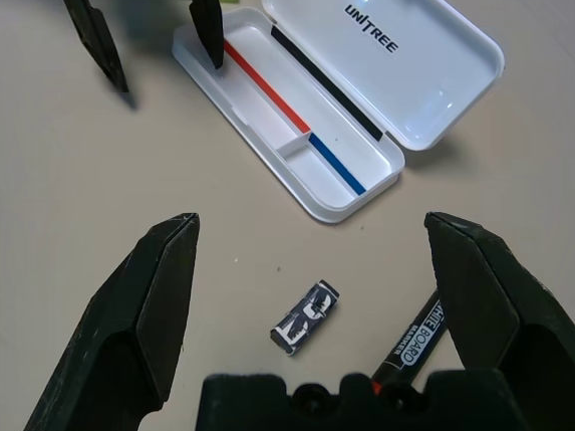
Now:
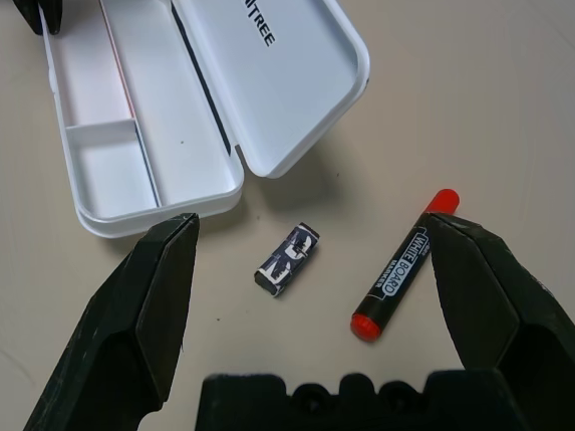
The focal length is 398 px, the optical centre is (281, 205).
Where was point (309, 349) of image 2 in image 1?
hidden
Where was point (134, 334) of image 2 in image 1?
on the gripper
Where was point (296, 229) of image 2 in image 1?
[316, 287]
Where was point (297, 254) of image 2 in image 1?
[315, 314]
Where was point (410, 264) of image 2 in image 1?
[432, 332]
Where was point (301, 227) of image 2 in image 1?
[321, 285]
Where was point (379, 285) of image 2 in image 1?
[398, 352]
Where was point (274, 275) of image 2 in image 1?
[290, 335]
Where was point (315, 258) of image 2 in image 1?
[335, 317]
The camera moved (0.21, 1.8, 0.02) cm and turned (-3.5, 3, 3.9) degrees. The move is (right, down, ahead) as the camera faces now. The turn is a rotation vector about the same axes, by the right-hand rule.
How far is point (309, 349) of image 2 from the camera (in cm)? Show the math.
In image 1: hidden, so can't triangulate
Depth ~ 20.9 cm
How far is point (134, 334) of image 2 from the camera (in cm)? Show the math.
In image 1: it moves with the camera, so can't triangulate
Depth ~ 7.4 cm
